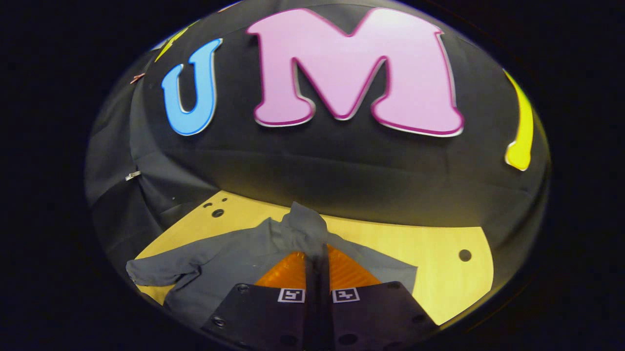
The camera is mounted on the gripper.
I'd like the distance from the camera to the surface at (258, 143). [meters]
0.336 meters.
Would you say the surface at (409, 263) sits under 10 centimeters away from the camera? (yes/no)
No.
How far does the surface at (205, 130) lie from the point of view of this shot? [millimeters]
339 millimeters.
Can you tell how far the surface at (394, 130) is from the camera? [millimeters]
231 millimeters.
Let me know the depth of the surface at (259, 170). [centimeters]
40.8 centimeters.
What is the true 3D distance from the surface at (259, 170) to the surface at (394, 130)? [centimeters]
34.3 centimeters.
